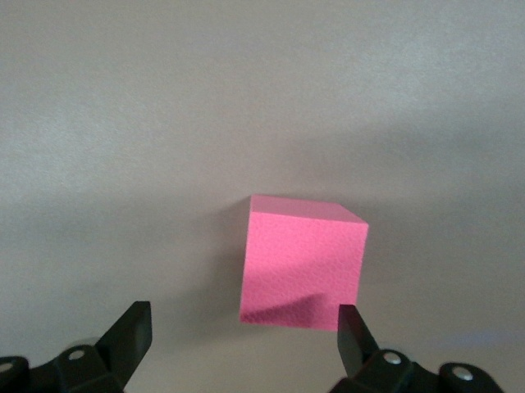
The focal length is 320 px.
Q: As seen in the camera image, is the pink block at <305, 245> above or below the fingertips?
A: Above.
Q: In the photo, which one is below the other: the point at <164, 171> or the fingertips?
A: The fingertips.
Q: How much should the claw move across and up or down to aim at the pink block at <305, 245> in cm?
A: Right by 3.0 cm / up by 4.0 cm.
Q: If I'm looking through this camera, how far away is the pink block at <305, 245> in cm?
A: Approximately 15.7 cm.
